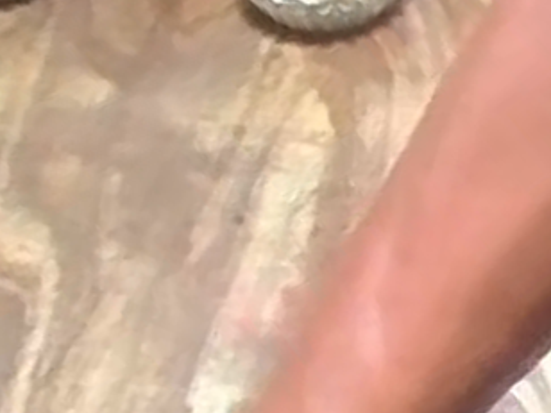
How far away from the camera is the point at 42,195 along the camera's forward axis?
66.6 centimetres

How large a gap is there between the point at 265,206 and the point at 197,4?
15.8cm

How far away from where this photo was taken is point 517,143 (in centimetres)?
35.1

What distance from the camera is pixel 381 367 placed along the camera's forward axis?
14.15 inches

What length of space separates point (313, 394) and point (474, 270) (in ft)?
0.182

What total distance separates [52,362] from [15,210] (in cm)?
9.6

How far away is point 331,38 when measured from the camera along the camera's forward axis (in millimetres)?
710

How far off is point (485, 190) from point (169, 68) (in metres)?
0.388

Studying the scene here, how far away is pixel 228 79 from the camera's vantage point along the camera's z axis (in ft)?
2.311

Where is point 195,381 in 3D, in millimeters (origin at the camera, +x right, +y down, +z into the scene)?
(-34, 75, 579)

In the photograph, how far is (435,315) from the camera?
35.7 centimetres

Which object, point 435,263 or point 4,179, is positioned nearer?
point 435,263

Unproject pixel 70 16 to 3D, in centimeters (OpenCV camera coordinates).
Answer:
(-11.4, -10.6, 75.2)

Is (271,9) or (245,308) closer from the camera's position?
(245,308)

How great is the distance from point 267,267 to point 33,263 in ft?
0.363

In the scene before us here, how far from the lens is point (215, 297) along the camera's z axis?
0.610m

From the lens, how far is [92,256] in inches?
24.89

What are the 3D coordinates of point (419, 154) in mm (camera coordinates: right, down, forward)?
(39, -14, 364)

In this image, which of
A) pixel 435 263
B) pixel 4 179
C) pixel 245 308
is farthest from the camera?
pixel 4 179

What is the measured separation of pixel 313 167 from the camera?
0.651m

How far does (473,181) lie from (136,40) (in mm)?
407

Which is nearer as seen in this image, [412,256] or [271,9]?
[412,256]

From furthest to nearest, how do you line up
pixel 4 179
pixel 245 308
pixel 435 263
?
pixel 4 179
pixel 245 308
pixel 435 263
